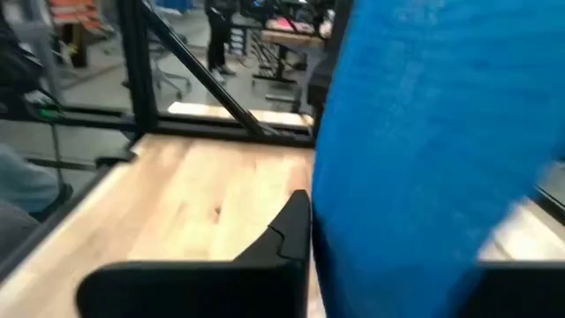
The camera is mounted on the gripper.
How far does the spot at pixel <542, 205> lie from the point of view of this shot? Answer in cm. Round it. Depth: 49 centimetres.
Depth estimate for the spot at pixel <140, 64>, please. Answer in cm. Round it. I'd estimate 50 centimetres.
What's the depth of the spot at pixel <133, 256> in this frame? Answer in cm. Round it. That's 32 centimetres.
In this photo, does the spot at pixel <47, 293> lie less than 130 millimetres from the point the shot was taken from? No.
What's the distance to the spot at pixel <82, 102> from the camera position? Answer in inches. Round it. About 100 inches.
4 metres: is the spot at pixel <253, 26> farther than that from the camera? No.
